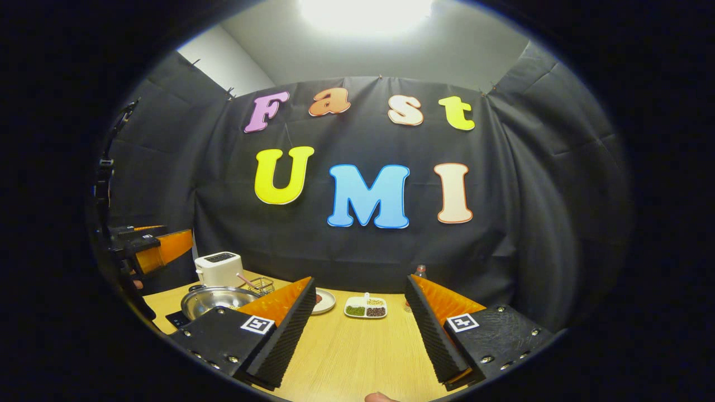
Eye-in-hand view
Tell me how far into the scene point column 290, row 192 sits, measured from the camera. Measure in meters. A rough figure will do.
Approx. 0.78 m.

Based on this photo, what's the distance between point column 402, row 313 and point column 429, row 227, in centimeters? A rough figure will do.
Approx. 41 cm.

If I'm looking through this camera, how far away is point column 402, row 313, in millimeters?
Approx. 539 mm.

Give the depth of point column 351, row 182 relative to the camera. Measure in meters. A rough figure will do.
Approx. 0.77 m.

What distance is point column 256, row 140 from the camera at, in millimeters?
Approx. 832 mm.

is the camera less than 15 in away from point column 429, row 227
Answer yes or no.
No.

